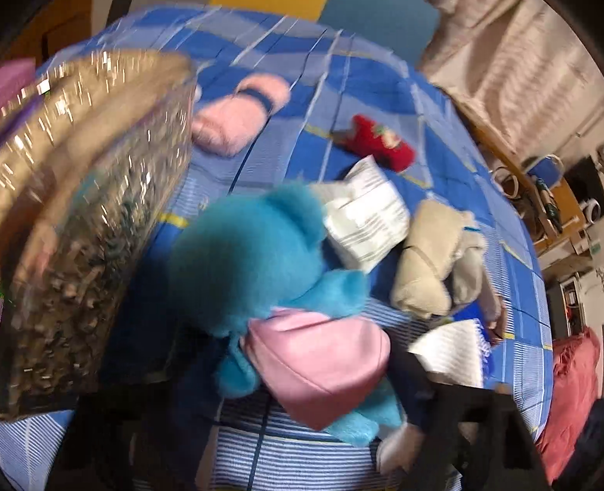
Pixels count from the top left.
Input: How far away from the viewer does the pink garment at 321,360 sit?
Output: 7.8 centimeters
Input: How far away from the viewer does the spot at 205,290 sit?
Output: 8.2 centimeters
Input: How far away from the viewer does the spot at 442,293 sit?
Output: 16.2 centimeters
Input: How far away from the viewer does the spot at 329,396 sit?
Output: 7.4 centimeters
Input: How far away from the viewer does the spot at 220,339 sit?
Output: 9.1 centimeters
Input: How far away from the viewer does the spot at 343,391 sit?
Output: 7.4 centimeters
